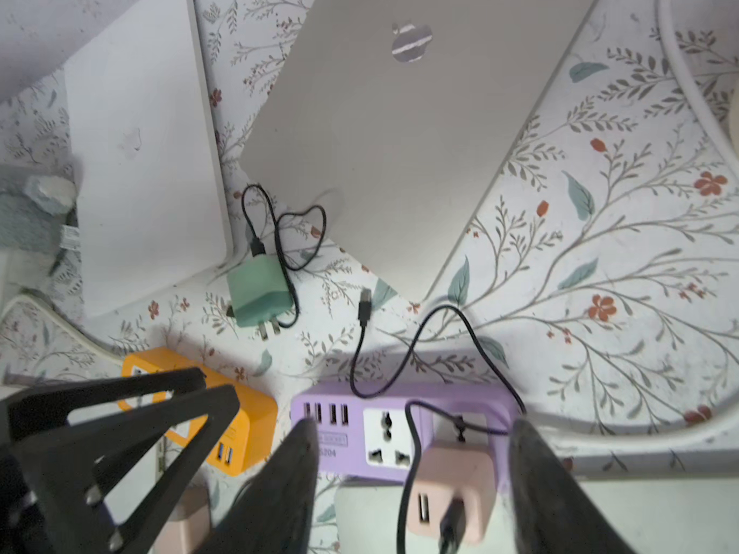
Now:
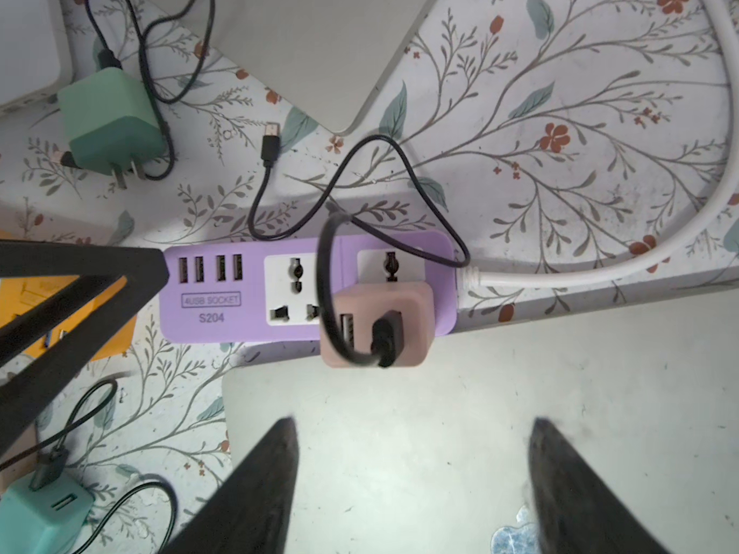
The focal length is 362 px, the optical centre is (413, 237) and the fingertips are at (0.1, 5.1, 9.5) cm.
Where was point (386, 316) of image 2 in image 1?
[452, 504]
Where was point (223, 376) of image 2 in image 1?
[335, 488]
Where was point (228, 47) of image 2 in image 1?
[334, 234]
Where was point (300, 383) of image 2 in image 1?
[390, 509]
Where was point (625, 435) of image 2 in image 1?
out of view
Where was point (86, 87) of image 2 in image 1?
[244, 270]
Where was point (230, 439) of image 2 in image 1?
[340, 542]
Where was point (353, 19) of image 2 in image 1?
[424, 212]
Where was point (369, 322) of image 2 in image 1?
[440, 511]
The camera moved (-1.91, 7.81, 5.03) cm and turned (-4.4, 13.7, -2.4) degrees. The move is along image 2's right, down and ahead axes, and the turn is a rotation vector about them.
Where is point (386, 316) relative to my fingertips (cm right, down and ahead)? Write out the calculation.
In image 1: (452, 504)
Lens distortion: small, but non-square pixels can throw off triangulation
Depth by eye ≈ 12.5 cm
Right of the camera ≈ -0.9 cm
Down from the camera ≈ 2.5 cm
Offset = (right, down, depth) − fingertips = (-0.9, 2.5, 12.5) − (0.1, 5.1, 9.5) = (-1.0, -2.6, 3.0) cm
Between the fingers? no
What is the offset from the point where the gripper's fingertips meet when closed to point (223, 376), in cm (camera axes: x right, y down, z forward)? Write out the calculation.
In image 1: (335, 488)
Lens distortion: small, but non-square pixels can throw off triangulation
Depth by eye ≈ 21.0 cm
Right of the camera ≈ -11.0 cm
Down from the camera ≈ 7.5 cm
Offset = (right, down, depth) − fingertips = (-11.0, 7.5, 21.0) − (0.1, 5.1, 9.5) = (-11.1, 2.4, 11.5) cm
Between the fingers? no
